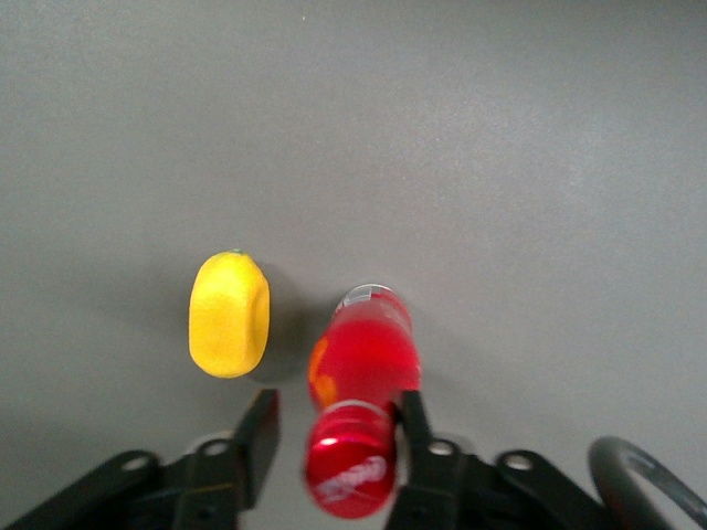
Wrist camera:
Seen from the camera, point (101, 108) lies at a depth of twenty-eight centimetres.
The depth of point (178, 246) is twenty-nine centimetres.
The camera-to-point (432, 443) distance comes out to eleven centimetres.
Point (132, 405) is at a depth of thirty centimetres.
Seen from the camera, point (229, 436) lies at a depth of twelve centimetres.
